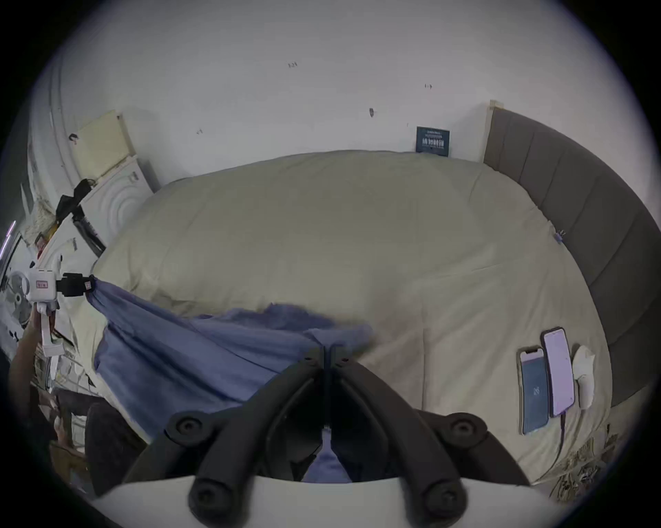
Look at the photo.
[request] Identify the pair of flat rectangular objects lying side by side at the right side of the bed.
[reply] They look like two mobile phones.
[request] Which object lies further away from the lens, pixel (364, 253) or pixel (465, 362)? Answer in JSON.
[reply] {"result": "pixel (364, 253)"}
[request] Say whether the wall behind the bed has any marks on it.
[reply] Yes, a few small marks.
[request] I'm checking: the cloth at (214, 353) further than 40 cm from the camera? Answer in JSON.
[reply] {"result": false}
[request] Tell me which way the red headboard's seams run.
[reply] The headboard is grey rather than red, and its seams run roughly up and down.
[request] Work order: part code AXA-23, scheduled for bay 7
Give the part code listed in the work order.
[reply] AXA-23
